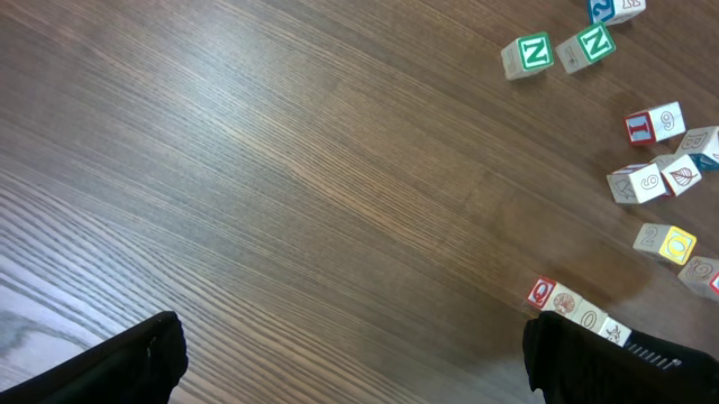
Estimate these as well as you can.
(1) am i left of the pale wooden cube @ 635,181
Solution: yes
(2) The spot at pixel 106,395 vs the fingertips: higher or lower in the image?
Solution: In the image, the spot at pixel 106,395 appears lower than the fingertips.
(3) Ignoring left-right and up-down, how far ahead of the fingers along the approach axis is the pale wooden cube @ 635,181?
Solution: Counting only the direction the gripper points, the pale wooden cube @ 635,181 is ahead of the jaw tips by 24 centimetres.
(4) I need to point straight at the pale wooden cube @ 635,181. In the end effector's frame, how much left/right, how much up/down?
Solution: The sideways and vertical offset from the gripper's axis to the pale wooden cube @ 635,181 is 25 centimetres right and 6 centimetres down.
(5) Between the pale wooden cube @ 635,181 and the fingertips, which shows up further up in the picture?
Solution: In the picture, the pale wooden cube @ 635,181 appears further up.
